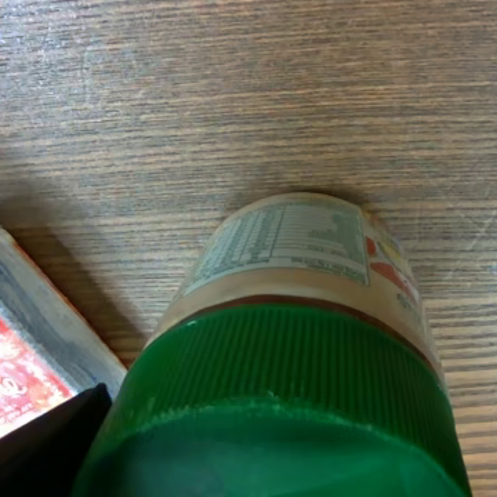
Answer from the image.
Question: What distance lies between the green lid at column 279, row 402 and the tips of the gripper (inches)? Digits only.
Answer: 1.6

